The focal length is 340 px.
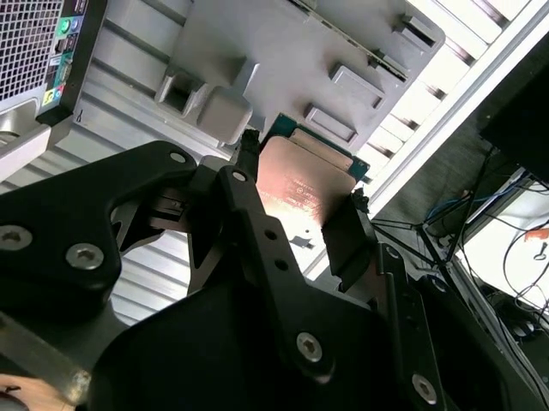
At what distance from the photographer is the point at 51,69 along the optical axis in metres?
0.297

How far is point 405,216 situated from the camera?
1474mm

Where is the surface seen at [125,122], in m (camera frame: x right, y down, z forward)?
(-0.163, -0.090, 0.375)

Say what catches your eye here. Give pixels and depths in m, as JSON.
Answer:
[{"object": "grey tray", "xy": [300, 51], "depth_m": 0.327}, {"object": "cpu", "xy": [304, 183], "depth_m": 0.144}]

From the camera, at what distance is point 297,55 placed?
329mm

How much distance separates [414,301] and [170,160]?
0.263 feet

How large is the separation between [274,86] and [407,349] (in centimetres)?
31.1

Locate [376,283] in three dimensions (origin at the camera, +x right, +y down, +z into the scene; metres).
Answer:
(0.031, 0.024, 0.102)

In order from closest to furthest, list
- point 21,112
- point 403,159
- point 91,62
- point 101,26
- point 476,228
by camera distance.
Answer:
1. point 21,112
2. point 101,26
3. point 91,62
4. point 403,159
5. point 476,228

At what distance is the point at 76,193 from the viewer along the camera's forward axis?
74 millimetres

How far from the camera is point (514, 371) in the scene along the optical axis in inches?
3.43

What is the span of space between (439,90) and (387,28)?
89 mm

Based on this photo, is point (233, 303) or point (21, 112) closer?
point (233, 303)

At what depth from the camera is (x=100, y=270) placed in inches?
2.44

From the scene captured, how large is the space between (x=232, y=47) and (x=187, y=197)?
0.270 meters

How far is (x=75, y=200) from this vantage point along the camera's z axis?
0.238 feet

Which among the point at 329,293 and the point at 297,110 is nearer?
the point at 329,293

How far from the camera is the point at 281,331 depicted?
6.2 centimetres
